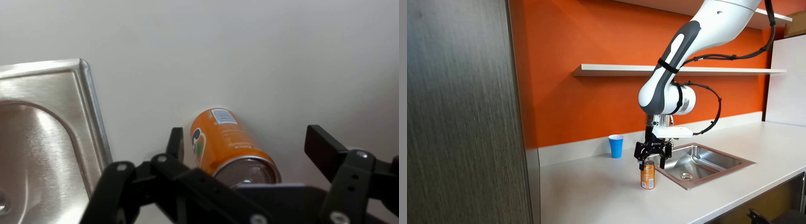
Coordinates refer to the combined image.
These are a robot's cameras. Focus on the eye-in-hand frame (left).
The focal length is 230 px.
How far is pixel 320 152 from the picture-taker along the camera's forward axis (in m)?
0.142

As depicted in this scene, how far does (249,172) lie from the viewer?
0.158 m

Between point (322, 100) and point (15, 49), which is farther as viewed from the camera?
point (322, 100)

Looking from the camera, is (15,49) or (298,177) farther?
(298,177)

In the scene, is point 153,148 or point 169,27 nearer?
point 169,27

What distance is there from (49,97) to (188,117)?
136 millimetres

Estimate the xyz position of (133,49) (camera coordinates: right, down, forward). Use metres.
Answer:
(-0.065, -0.057, 0.216)

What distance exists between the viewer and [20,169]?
0.240 metres

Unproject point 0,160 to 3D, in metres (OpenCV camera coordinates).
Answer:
(-0.205, 0.053, 0.233)

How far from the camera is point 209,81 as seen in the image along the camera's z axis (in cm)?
23.6

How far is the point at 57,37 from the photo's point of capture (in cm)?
20.4

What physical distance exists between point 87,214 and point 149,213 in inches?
8.95

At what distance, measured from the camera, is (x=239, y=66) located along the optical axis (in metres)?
0.235

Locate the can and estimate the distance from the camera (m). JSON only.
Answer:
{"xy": [223, 133], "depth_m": 0.187}

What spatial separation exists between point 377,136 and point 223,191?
11.79 inches

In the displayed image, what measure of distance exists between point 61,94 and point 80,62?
0.037m

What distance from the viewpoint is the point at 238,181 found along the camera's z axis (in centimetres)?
15.9

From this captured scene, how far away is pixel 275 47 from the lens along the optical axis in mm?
234
